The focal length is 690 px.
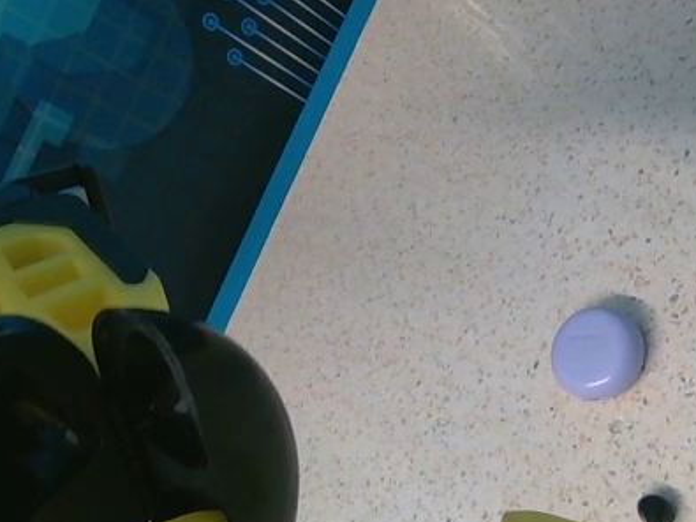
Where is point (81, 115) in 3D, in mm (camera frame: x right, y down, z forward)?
(-264, -144, 692)

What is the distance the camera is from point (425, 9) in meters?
0.661

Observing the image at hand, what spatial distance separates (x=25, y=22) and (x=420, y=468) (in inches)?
21.43

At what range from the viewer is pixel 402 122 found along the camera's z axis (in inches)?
24.08

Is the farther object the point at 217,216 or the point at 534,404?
the point at 217,216

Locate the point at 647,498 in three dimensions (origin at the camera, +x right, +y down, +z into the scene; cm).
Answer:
(13.6, 10.8, 30.7)

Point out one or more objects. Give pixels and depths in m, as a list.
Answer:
- open black charging case [101,431]: 0.091 m
- lavender case [599,350]: 0.344 m

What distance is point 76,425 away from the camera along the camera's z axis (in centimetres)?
9.0

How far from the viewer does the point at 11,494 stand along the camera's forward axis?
83 mm

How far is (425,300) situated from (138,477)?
40.9cm

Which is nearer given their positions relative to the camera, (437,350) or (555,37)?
(437,350)

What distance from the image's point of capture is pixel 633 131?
0.407 m

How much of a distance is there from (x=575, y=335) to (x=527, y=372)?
0.163 ft

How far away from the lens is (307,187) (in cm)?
70.5

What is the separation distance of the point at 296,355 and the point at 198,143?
288mm

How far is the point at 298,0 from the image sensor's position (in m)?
0.786

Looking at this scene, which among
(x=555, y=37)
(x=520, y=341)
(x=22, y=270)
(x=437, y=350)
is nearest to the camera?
(x=22, y=270)

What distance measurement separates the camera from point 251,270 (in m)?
0.739
